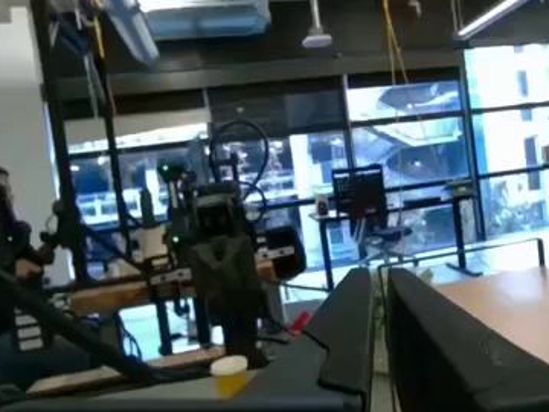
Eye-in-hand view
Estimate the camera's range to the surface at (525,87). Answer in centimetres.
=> About 389.7 cm.
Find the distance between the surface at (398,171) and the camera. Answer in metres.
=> About 3.940 m.
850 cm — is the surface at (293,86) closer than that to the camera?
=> Yes.
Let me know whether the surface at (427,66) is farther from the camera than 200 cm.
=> Yes.
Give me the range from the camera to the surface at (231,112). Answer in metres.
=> About 3.918 m.
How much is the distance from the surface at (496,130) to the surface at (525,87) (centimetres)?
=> About 43.5 cm.
